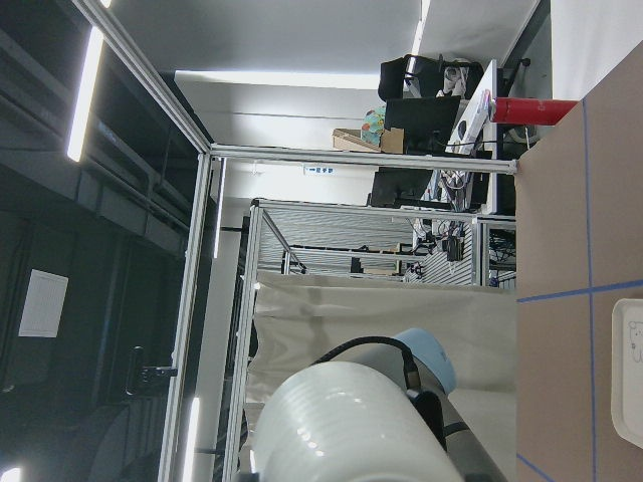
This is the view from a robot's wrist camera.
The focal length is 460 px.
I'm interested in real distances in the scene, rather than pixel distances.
- Can you estimate how far pixel <578, 17> is from pixel <358, 306>? Roughly is fine.
- approx. 1.2 metres
- From where the camera sits, does pixel <318, 312> lie nearer than pixel <564, 196>?
- no
- How far from the camera would you say pixel <358, 306> is? Roughly is fine.
- approx. 1.9 metres
- I need to know: is pixel <544, 153> nearer the camera than pixel <452, 118> is?
- yes
- which one is more distant pixel <578, 17> or pixel <453, 292>
- pixel <453, 292>
